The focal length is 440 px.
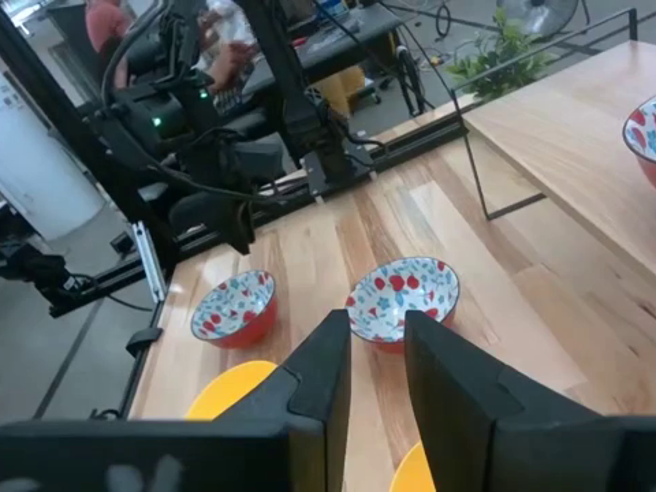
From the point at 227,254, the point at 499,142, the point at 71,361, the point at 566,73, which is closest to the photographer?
the point at 499,142

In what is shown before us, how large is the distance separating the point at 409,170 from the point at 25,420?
8.059 feet

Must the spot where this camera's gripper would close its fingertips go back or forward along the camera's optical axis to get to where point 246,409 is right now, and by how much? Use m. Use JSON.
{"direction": "back", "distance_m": 0.048}

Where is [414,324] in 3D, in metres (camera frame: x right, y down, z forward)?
(0.019, 0.017, 0.096)

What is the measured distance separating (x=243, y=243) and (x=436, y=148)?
16.29 inches

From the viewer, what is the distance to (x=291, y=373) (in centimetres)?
7.2

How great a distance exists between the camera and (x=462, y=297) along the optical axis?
1.606ft

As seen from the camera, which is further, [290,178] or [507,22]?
[290,178]

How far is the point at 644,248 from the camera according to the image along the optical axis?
254 mm

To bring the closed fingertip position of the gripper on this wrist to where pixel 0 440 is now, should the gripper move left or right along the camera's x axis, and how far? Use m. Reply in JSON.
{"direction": "left", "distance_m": 0.039}

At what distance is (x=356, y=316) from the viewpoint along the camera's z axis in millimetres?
467

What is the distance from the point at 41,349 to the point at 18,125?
202.1 centimetres

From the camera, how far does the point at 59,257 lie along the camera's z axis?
0.862 meters

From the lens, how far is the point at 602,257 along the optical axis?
0.451 meters

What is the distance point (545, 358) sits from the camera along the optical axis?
0.389 metres

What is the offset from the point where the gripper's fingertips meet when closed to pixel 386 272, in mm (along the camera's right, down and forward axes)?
(53, 11, 387)

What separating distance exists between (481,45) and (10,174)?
13.780ft

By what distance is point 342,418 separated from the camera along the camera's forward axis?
0.080 metres

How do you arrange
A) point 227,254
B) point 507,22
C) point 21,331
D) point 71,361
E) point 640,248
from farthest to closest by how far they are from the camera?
point 21,331, point 71,361, point 227,254, point 507,22, point 640,248

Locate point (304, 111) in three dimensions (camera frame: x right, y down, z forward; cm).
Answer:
(-3.9, -22.2, 73.2)

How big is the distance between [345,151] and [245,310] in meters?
0.354

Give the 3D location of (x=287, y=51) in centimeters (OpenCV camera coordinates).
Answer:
(-6.3, -30.4, 69.1)

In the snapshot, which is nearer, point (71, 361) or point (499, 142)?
point (499, 142)

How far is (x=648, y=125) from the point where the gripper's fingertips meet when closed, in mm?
259

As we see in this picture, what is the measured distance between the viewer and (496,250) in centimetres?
52.3

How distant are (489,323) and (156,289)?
0.567 metres

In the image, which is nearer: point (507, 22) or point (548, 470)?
point (548, 470)
